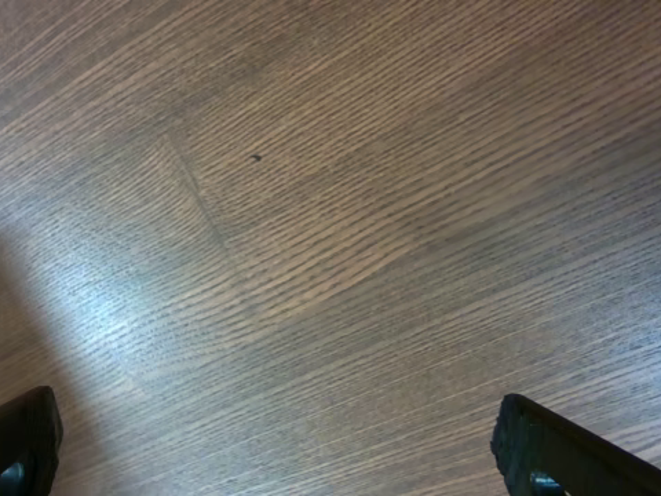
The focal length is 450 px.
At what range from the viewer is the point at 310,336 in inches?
8.03

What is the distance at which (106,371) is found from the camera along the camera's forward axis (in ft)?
0.694

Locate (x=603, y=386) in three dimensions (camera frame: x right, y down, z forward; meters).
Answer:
(0.115, 0.059, 0.200)

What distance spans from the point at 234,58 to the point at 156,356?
0.468 feet

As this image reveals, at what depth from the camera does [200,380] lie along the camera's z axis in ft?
0.687

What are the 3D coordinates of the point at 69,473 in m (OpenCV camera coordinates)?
(-0.137, 0.118, 0.220)

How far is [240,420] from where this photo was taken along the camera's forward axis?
211 millimetres

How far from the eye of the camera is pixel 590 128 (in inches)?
7.39

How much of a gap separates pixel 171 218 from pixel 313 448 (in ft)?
0.416

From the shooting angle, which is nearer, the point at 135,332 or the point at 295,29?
the point at 295,29

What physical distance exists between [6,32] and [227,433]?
0.218 metres

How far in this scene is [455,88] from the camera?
0.617 feet

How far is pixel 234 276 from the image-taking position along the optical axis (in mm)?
202

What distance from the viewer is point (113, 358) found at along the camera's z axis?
0.210 m

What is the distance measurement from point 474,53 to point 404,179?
2.25 inches

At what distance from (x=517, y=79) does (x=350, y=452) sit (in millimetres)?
177

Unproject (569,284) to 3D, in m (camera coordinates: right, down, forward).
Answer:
(0.099, 0.015, 0.196)

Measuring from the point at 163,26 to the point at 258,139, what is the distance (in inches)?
2.59

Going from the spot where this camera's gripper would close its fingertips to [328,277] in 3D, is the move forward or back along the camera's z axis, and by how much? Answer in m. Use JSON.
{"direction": "forward", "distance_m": 0.106}

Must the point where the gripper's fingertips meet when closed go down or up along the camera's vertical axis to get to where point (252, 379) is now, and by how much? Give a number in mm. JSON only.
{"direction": "down", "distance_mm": 27}

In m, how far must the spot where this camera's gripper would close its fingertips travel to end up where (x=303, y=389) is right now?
0.117

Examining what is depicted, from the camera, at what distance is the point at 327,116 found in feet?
0.628

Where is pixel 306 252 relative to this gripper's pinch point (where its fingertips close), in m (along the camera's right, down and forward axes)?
(-0.001, -0.032, 0.105)

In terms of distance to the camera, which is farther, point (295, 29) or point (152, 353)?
point (152, 353)

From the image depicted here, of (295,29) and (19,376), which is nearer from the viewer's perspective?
(295,29)
